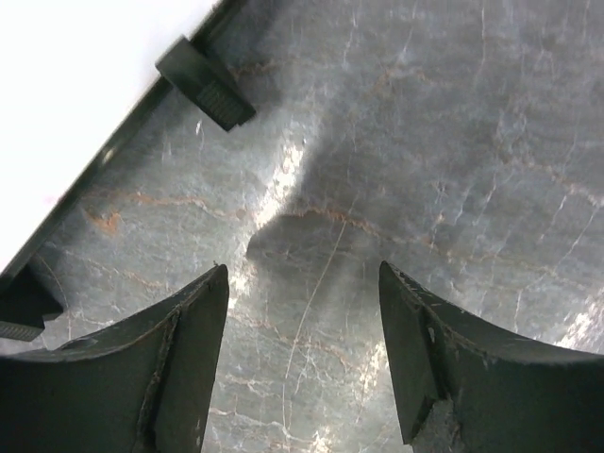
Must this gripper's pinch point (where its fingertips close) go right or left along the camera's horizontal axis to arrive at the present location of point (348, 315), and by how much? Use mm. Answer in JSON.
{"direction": "right", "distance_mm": 20}

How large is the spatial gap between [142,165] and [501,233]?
152mm

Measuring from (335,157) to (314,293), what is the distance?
0.06 m

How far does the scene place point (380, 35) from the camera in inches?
5.19

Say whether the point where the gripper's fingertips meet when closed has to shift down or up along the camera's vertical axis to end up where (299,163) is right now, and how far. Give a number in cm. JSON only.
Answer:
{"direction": "up", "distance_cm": 4.5}

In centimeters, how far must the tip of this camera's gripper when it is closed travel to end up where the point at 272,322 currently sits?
3.5

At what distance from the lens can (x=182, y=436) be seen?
0.10 meters

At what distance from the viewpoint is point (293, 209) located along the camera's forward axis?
0.508 ft

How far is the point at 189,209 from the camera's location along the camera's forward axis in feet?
0.54

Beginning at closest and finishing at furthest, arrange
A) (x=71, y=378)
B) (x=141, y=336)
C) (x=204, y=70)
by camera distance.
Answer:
(x=71, y=378) → (x=141, y=336) → (x=204, y=70)

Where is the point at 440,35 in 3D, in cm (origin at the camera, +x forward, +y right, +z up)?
(12.8, 4.6, 6.7)

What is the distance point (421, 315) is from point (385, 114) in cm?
7.6

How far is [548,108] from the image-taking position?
0.13 meters

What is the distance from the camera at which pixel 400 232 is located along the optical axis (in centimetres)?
14.8

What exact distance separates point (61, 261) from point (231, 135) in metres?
0.12

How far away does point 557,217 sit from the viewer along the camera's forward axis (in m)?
0.14

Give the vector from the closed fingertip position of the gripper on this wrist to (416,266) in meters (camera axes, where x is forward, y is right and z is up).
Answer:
(0.001, 0.047, 0.004)

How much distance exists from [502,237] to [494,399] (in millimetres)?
95

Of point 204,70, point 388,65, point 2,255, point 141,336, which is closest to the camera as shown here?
point 141,336

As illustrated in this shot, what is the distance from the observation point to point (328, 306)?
163 mm

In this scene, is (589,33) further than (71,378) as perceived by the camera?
Yes

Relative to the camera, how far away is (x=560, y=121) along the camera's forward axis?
12.7 cm

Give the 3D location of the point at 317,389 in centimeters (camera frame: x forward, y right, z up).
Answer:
(17.5, 0.5, -7.7)

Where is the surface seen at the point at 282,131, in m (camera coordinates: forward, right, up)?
(0.148, -0.010, 0.038)

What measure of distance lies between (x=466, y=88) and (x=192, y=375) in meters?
0.13

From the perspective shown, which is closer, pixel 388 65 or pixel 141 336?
pixel 141 336

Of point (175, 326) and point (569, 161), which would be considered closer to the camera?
point (175, 326)
